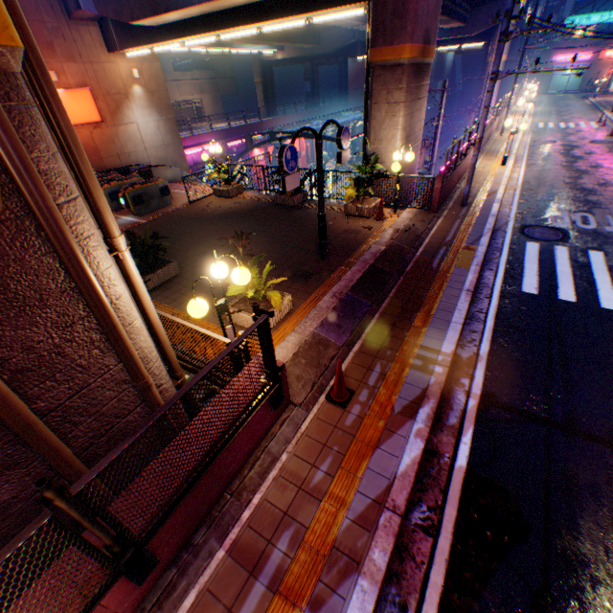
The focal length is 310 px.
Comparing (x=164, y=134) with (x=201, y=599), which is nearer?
(x=201, y=599)

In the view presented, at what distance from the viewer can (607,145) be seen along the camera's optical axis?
65.0ft

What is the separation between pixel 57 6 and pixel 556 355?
81.1 feet

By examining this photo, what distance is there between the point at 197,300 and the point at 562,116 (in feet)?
142

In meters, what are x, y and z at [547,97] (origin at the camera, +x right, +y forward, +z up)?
(38.73, 49.28, 33.65)

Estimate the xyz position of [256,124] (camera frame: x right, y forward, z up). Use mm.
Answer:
(-5522, 33656, 19931)

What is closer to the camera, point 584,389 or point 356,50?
point 584,389

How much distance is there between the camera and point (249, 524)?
382cm

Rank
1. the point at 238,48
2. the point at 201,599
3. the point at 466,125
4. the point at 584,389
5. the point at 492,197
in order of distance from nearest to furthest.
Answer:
the point at 201,599
the point at 584,389
the point at 492,197
the point at 466,125
the point at 238,48

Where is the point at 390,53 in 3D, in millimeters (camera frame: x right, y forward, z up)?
(2709, 9906, 8188)

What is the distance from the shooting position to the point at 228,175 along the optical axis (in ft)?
50.5

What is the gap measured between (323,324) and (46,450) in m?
4.67

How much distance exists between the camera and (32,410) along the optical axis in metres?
3.00

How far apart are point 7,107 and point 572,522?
7.29 meters

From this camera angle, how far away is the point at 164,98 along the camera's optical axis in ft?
66.8

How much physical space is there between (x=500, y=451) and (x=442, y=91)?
61.0 ft

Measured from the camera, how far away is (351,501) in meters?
3.95

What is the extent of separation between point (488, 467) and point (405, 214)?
8.99 m

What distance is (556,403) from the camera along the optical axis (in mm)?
5113

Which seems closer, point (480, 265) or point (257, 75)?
point (480, 265)

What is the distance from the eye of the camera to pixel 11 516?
10.9 ft

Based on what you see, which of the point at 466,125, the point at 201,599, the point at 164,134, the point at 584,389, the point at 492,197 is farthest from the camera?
the point at 466,125

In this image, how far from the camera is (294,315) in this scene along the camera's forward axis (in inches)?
271
